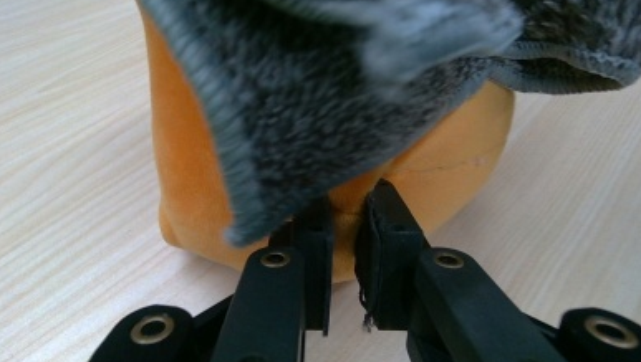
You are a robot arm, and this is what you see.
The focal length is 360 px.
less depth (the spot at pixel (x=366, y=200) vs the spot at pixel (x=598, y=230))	The spot at pixel (x=366, y=200)
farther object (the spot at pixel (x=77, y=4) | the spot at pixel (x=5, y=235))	The spot at pixel (x=77, y=4)
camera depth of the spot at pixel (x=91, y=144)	20.3 cm
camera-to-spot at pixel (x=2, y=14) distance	29.3 cm
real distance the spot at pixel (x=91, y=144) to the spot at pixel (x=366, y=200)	18.3 cm
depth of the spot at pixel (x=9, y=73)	24.3 cm
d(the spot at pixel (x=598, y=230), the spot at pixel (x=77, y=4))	41.0 cm
